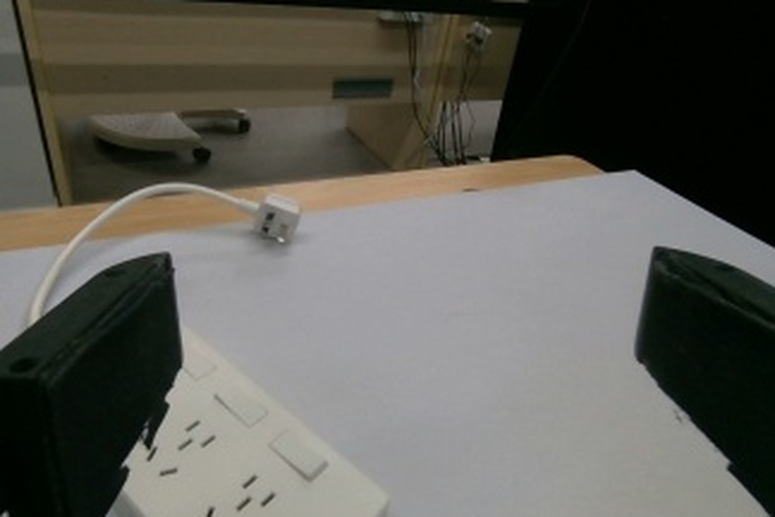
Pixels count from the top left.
How wide must the gripper open to fit around the plug seen at <278, 214> in millimetres? Format: JSON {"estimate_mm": 36}
